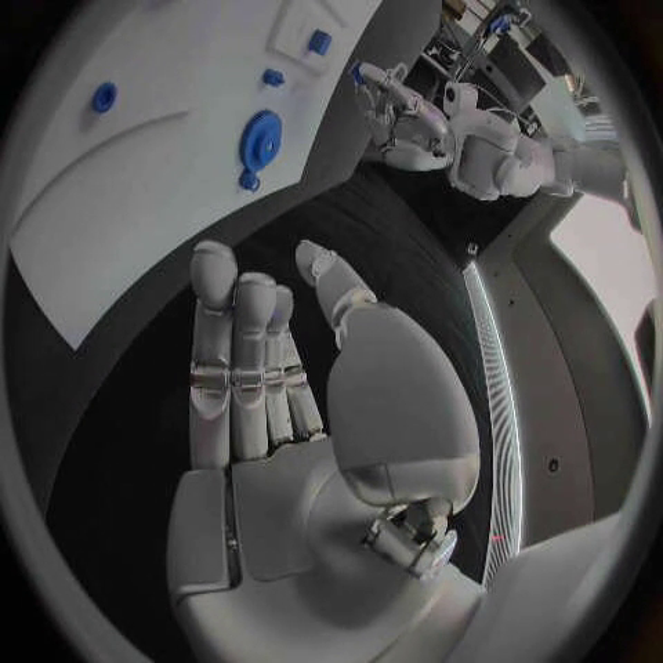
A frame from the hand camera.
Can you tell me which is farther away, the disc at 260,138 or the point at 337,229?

the point at 337,229

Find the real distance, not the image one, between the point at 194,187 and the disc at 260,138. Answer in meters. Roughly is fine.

about 0.08 meters

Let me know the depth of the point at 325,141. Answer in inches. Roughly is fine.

about 12 inches

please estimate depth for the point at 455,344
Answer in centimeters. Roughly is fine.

about 131 centimeters

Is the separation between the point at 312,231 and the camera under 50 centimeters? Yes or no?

no

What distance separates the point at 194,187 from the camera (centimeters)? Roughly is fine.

about 13 centimeters

